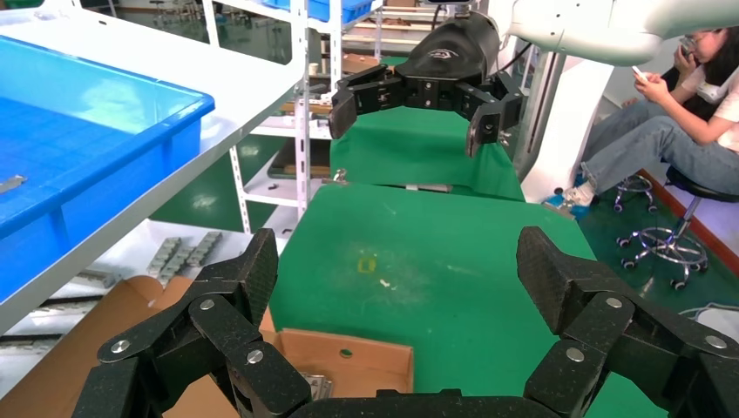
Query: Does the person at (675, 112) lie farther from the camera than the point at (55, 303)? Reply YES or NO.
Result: YES
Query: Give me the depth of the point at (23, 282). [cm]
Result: 24.1
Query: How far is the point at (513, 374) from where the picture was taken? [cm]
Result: 51.2
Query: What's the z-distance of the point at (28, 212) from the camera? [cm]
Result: 22.3
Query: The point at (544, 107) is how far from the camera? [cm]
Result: 173.0
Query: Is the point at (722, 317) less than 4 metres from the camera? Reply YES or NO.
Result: YES
